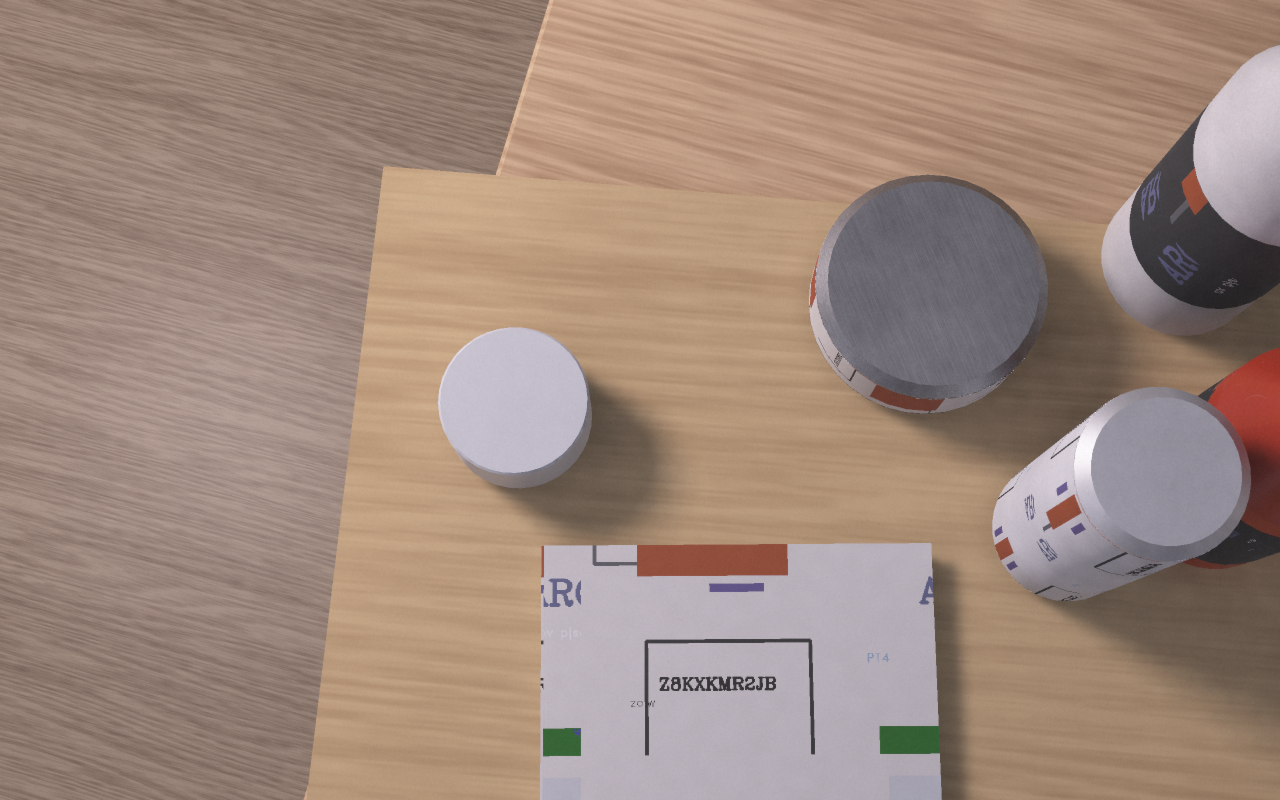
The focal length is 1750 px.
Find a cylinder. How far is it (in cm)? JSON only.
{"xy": [516, 407], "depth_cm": 63.0}
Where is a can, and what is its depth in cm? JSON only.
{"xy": [1123, 496], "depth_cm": 51.8}
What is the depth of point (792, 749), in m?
0.625
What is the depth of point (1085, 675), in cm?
64.0
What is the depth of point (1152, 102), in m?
0.687
